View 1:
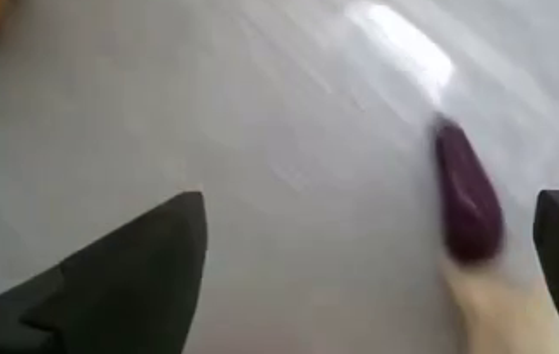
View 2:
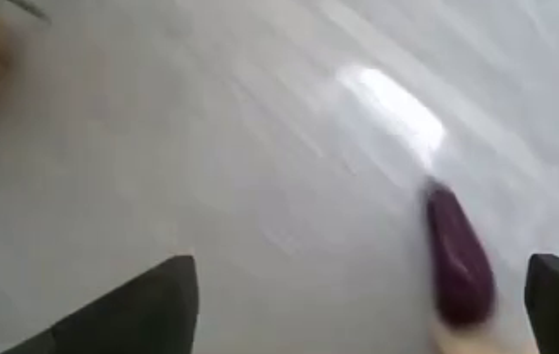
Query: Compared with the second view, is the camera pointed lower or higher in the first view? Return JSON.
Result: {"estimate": "lower"}
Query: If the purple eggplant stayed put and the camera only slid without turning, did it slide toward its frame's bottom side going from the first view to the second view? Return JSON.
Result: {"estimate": "no"}
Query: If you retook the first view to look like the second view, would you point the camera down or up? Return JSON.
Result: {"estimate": "up"}
